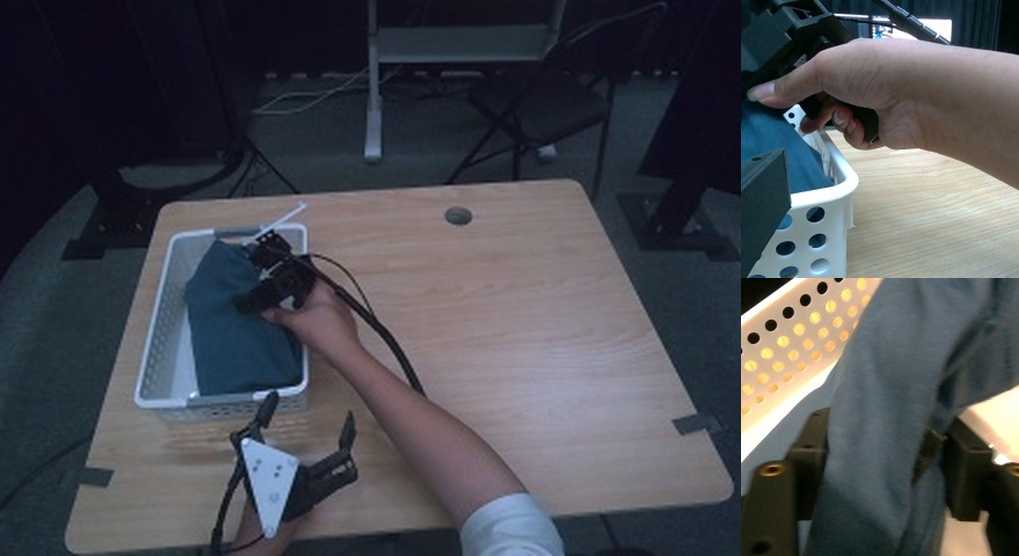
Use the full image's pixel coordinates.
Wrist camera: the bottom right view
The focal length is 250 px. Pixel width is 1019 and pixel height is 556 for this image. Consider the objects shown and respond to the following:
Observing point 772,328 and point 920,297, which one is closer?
point 920,297

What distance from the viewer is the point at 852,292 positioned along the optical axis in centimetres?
19.4

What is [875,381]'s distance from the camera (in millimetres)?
74

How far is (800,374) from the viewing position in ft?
0.695

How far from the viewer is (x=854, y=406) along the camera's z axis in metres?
0.074

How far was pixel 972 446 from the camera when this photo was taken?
79 mm

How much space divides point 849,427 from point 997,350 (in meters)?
0.061

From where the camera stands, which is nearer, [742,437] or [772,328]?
[772,328]

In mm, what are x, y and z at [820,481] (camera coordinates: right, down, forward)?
(-17, 19, 72)

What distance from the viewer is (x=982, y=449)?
77 millimetres

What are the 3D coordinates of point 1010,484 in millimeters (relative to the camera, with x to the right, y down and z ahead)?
(33, 17, 68)

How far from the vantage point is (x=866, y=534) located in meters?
0.066

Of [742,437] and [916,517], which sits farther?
[742,437]

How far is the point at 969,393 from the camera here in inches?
3.86

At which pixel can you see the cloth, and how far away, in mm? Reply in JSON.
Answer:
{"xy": [911, 348], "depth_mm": 73}

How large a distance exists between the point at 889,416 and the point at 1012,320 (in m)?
0.058

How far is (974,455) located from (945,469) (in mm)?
13

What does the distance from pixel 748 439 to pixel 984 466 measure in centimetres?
19.8
